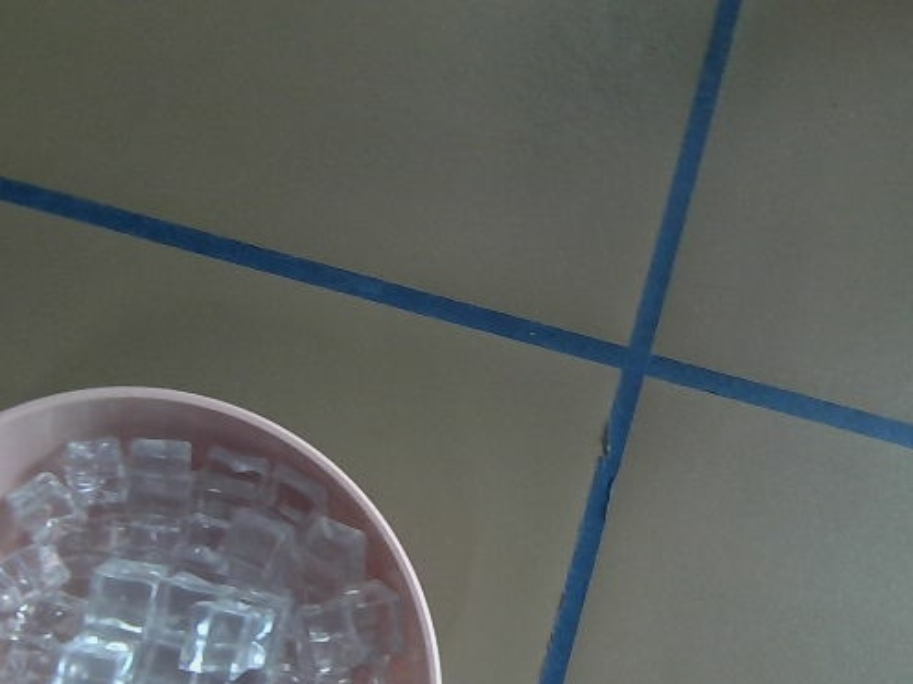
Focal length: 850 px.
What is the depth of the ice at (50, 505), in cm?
34.0
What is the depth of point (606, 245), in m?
0.38
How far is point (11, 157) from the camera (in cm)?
37.4
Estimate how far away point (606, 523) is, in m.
0.37
